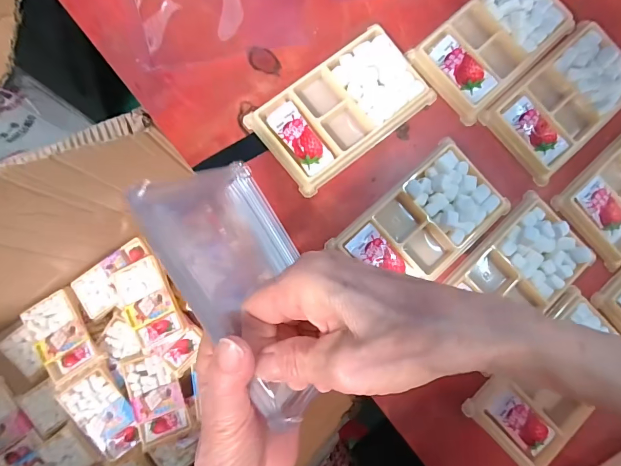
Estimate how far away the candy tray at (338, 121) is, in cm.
30.4
